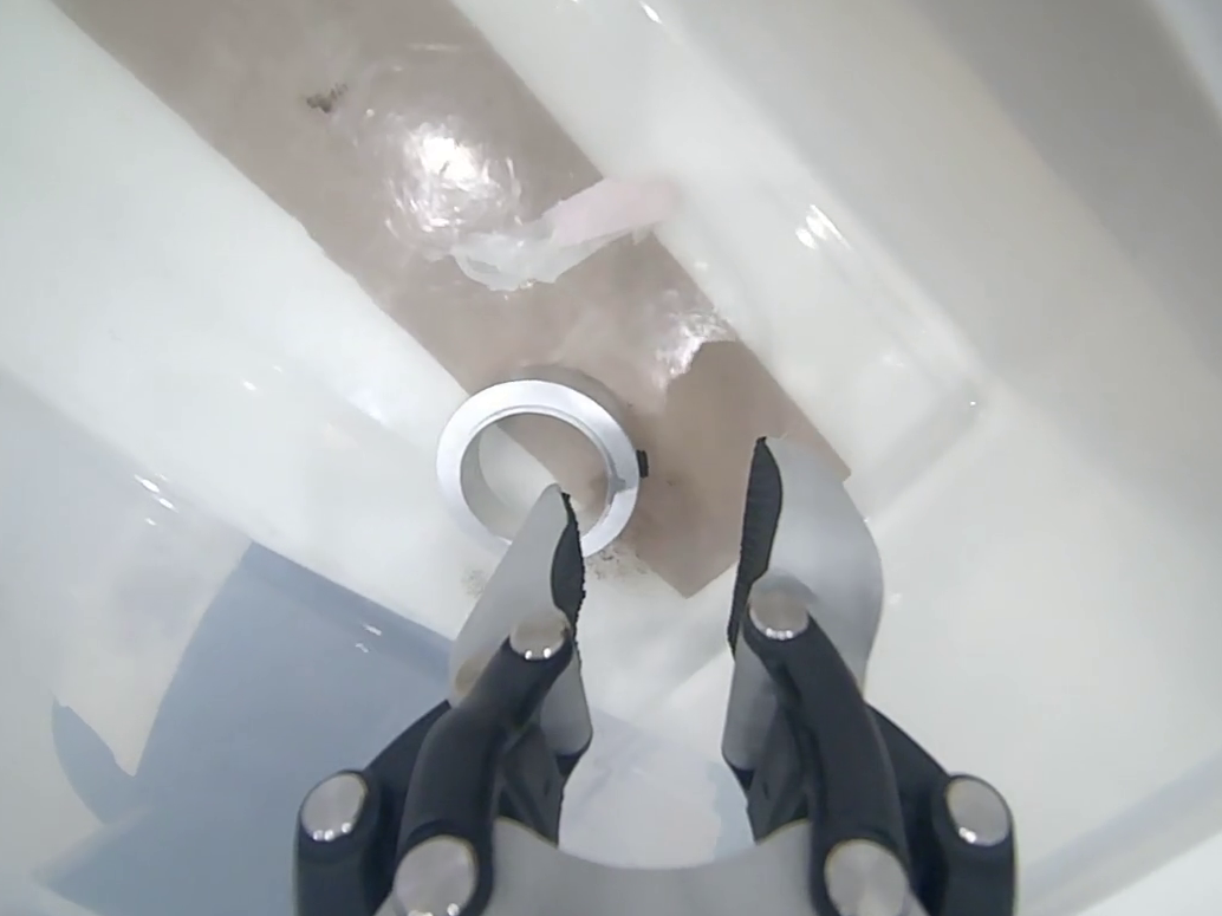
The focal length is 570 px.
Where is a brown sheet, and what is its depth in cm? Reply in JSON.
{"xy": [205, 56], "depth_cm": 10.9}
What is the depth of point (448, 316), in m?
0.134
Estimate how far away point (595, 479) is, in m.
0.149
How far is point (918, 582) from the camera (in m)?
0.170
